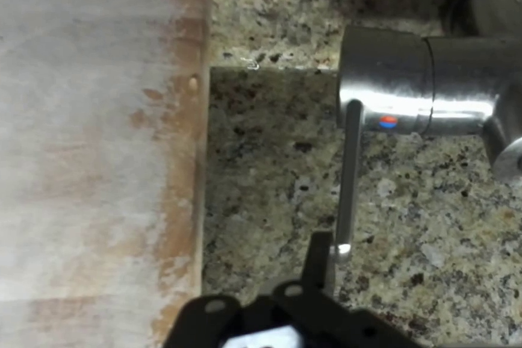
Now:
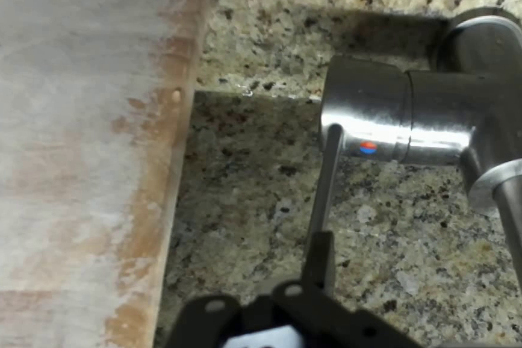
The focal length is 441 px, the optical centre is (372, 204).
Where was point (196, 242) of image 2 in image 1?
[219, 226]
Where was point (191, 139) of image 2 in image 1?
hidden
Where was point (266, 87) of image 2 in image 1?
[272, 59]
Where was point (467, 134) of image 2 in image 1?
[490, 103]
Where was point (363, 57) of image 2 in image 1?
[374, 22]
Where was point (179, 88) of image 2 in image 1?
[195, 75]
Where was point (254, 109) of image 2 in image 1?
[262, 83]
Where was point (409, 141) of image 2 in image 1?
[431, 113]
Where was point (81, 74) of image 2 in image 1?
[92, 66]
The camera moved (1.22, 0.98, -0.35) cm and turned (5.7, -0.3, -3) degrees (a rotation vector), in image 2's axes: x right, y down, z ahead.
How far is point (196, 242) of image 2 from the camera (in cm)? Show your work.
Match in image 1: (219, 226)
Lens distortion: small
With the camera's turn undone = (219, 226) rotated by (-5.7, 0.3, 3) degrees = (218, 262)
Shift in x = 218 - 196 = 22 px
Pixels from centre = 218 - 372 = -154 px
Depth = (focal length * move right - pixels from centre * move ahead) / shift = (441 * 1.22 - (-154) * (-0.35)) / 22 = (538.02 - 53.9) / 22 = 484.12 / 22 = 22.0 cm
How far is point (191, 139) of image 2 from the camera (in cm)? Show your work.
Match in image 1: hidden, so can't triangulate
Estimated depth ≈ 25.8 cm
